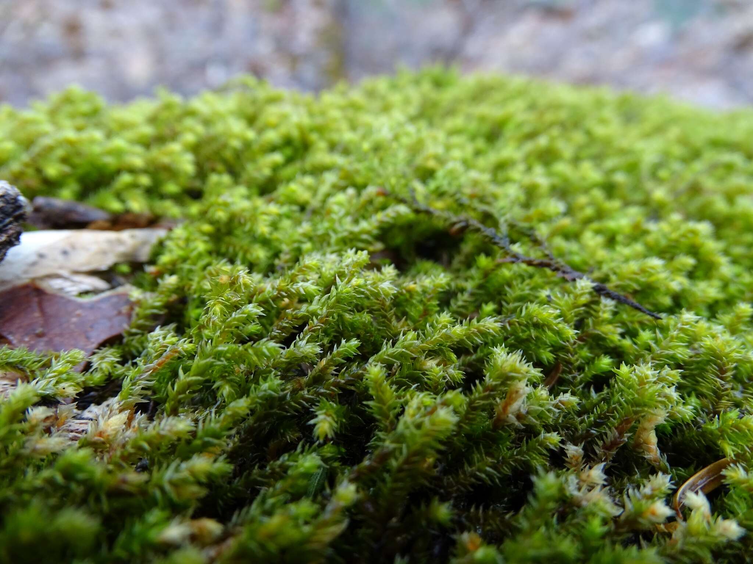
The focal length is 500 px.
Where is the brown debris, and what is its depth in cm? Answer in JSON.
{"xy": [523, 258], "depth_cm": 6.9}
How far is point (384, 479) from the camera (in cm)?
5.0
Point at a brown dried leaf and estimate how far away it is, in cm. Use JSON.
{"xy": [701, 483], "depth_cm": 5.5}
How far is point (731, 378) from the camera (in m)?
0.06
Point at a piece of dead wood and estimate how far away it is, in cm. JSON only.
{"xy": [63, 213], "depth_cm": 7.6}
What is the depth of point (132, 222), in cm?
7.9
